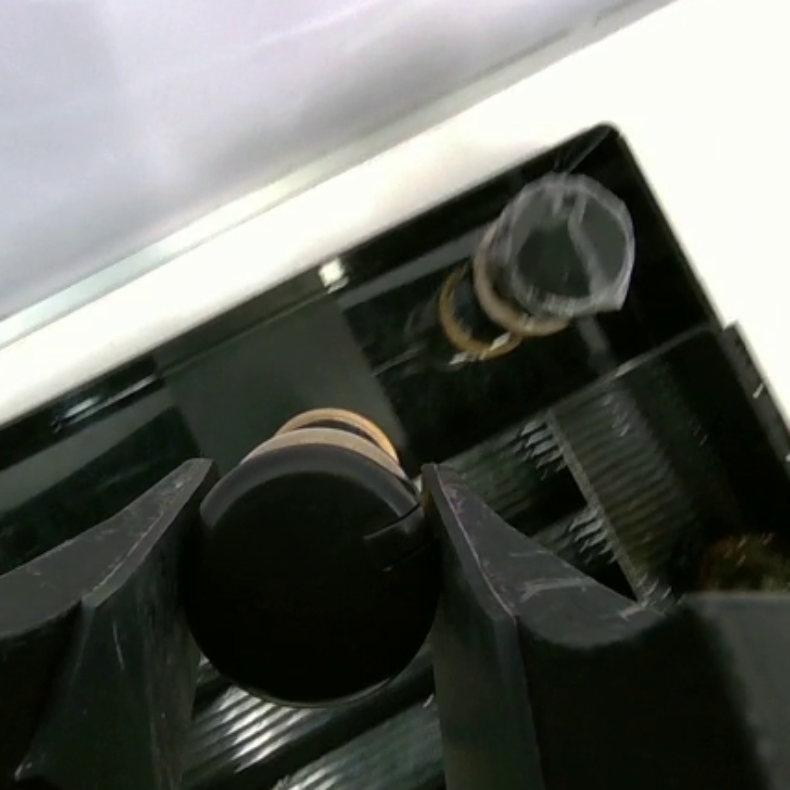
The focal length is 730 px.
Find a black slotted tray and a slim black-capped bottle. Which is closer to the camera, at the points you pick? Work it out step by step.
Black slotted tray: pixel (637, 429), depth ≈ 30.8 cm
Slim black-capped bottle: pixel (310, 586), depth ≈ 11.2 cm
Depths: 11.2 < 30.8
Closer to the camera: slim black-capped bottle
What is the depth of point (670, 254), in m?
0.28
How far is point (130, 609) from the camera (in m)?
0.09
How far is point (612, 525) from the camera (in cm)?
30.2
